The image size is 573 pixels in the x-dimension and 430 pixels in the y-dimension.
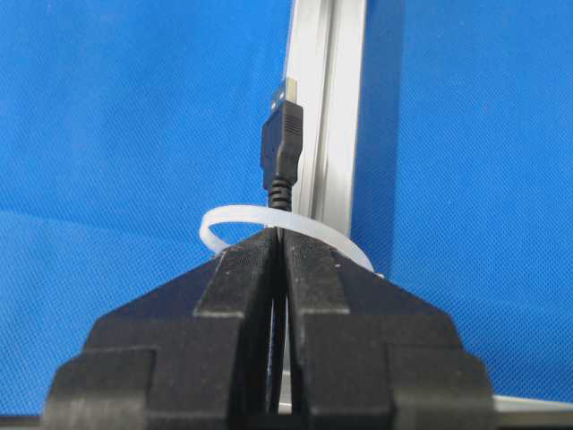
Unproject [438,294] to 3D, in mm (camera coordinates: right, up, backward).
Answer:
(60, -28, -226)

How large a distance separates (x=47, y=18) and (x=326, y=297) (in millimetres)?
218

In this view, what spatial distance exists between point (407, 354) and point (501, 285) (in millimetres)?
164

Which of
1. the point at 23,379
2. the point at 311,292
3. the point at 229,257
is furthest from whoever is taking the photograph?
the point at 23,379

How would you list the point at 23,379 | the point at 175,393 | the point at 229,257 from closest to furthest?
the point at 175,393, the point at 229,257, the point at 23,379

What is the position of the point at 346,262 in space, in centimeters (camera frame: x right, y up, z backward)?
(1.3, -0.8, -12.3)

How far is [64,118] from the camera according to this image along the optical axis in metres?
0.241

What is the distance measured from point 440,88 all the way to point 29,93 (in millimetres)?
177

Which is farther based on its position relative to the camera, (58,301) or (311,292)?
(58,301)

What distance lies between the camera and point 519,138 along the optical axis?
25.4 centimetres

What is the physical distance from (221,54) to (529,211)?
0.487 feet

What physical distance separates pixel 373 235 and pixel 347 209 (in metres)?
0.031

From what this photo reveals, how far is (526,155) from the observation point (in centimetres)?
25.2

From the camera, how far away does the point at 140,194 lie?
23.2 cm

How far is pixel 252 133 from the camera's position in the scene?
0.804 ft

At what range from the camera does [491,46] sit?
271 mm

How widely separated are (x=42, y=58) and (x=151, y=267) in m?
0.106

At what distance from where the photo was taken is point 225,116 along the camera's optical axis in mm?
247

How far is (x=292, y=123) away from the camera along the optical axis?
0.487 ft

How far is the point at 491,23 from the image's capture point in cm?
27.5

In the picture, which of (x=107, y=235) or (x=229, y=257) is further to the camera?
(x=107, y=235)

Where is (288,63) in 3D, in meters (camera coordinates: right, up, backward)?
(0.002, 0.063, -0.228)

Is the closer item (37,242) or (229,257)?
(229,257)
